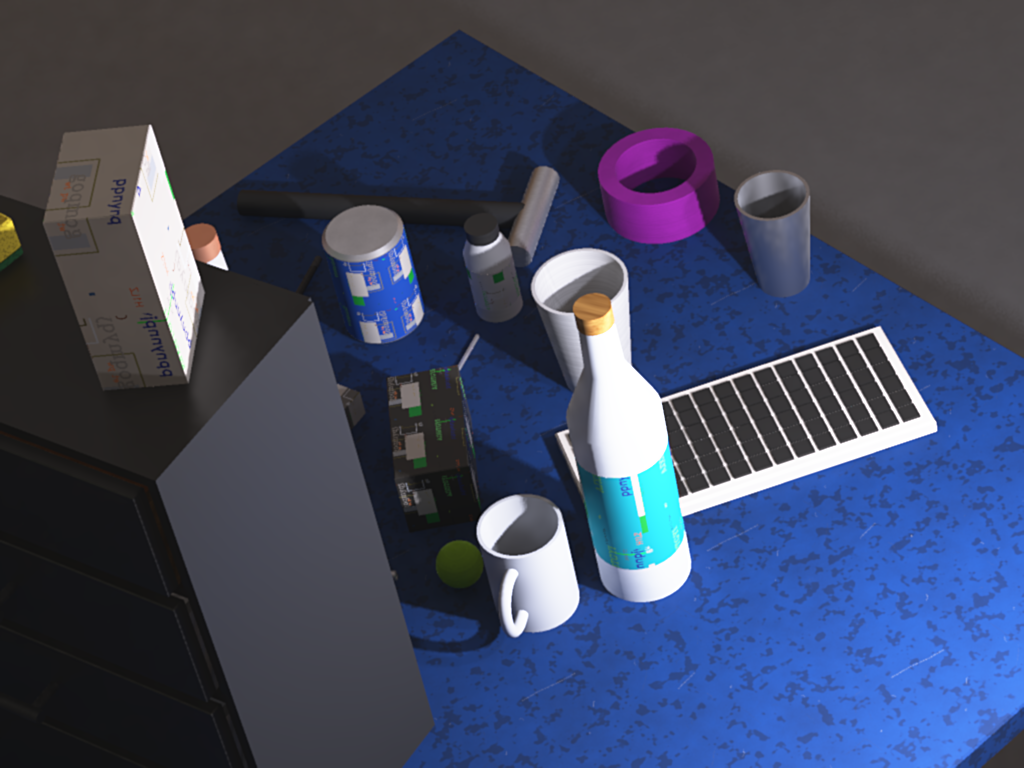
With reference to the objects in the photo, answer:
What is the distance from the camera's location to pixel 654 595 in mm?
2598

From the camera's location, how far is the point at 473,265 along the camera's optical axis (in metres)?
2.826

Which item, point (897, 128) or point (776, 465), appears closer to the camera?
point (776, 465)

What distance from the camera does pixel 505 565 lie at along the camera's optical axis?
8.353 ft

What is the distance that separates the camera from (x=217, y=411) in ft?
7.082

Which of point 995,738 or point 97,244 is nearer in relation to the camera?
point 97,244

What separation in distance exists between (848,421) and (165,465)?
2.499ft

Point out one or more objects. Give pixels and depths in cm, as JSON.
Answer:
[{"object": "box", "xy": [125, 257], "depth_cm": 210.1}]

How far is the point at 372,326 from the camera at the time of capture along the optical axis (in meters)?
2.856

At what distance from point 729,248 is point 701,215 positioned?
42 millimetres

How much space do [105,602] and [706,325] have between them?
0.758 metres

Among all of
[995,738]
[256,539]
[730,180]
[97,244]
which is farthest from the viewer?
[730,180]

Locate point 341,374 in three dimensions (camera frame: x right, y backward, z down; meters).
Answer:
(-0.154, -2.856, -0.009)

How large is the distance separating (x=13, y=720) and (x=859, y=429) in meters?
0.746

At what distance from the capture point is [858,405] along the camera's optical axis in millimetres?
2697

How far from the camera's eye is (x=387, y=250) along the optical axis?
280.3cm

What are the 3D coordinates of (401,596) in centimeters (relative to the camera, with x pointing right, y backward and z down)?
(-9.3, -265.2, 17.8)

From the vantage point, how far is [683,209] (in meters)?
2.886
